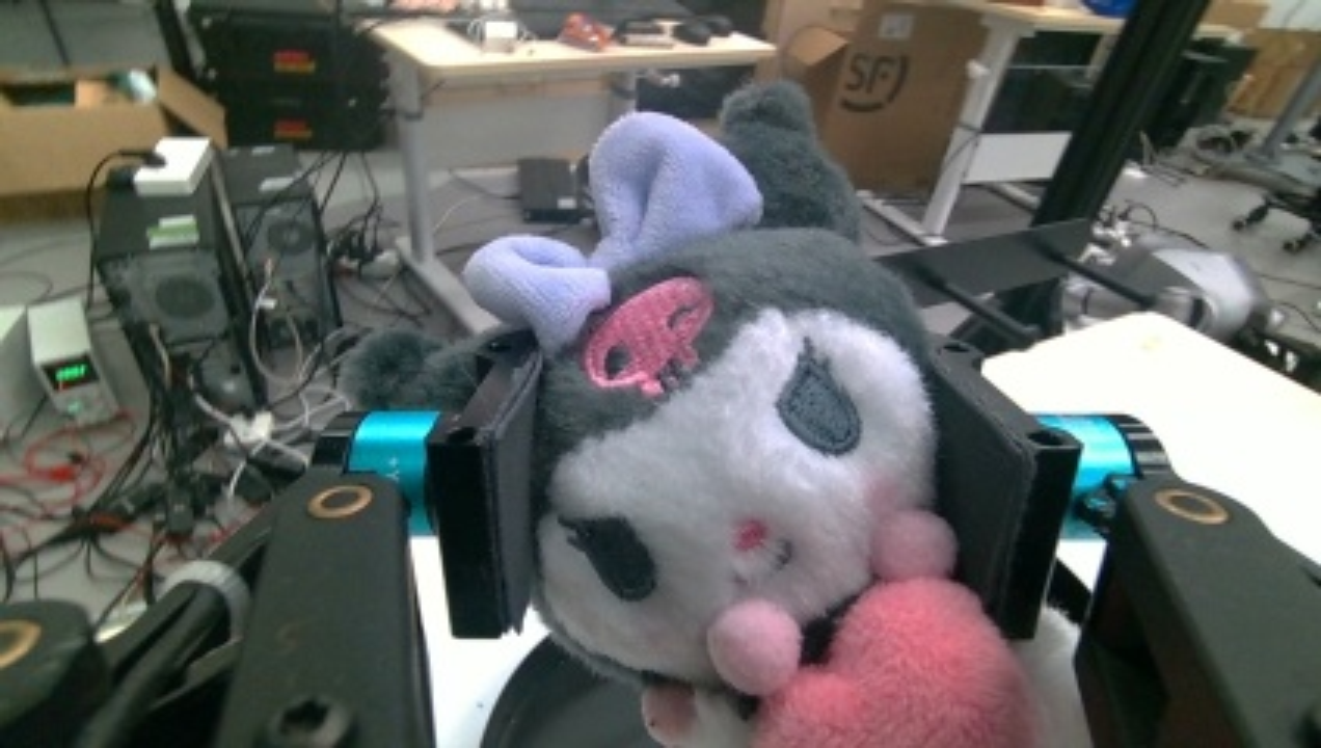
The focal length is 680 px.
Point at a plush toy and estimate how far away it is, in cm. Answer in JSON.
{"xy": [746, 587], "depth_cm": 7.8}
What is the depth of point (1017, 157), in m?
2.095
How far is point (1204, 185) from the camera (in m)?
3.194
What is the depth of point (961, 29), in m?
2.312
